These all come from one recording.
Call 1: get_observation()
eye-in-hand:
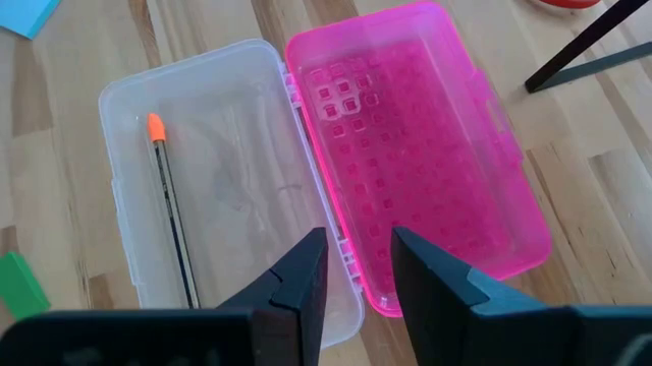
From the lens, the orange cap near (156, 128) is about 25.8 cm away.
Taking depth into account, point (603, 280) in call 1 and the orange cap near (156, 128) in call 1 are 36.5 cm apart.
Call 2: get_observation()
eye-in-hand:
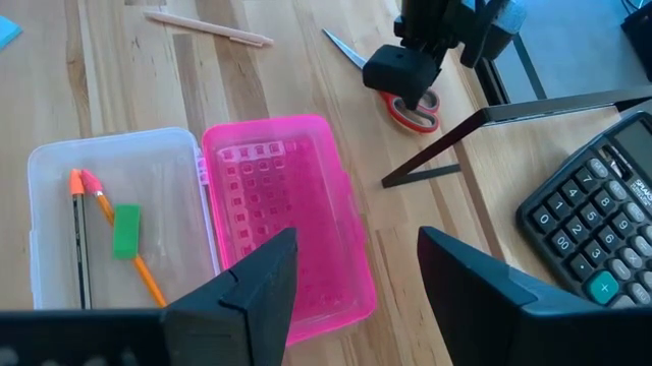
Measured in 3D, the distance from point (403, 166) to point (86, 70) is 34.2 cm.
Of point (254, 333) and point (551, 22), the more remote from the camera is point (551, 22).
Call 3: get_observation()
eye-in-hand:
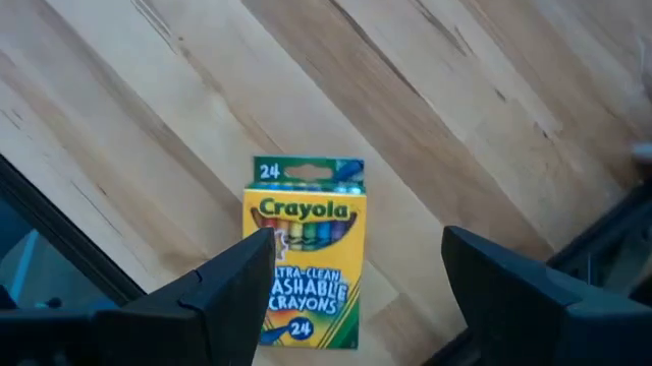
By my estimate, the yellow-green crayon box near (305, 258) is 19.2 cm from the camera.
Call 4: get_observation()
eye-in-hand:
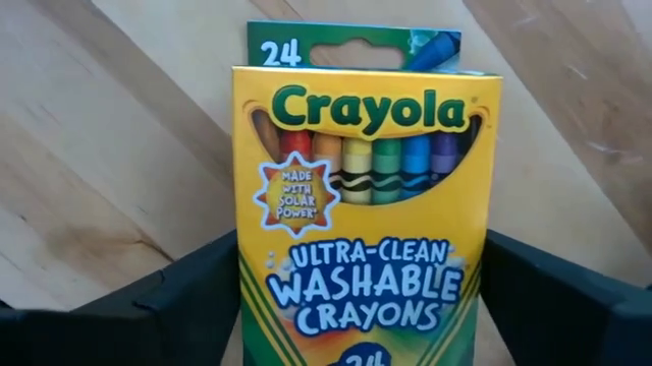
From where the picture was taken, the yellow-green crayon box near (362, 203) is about 8.7 cm away.
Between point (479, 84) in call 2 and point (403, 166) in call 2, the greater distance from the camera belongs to point (479, 84) in call 2.
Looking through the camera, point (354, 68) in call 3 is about 20.9 cm away.
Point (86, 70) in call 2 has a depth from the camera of 33.7 cm.
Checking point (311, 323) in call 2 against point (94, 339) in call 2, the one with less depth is point (94, 339) in call 2.
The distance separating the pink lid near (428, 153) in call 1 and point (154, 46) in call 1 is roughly 24.8 cm.
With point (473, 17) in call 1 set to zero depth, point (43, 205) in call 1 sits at -4.8 cm.
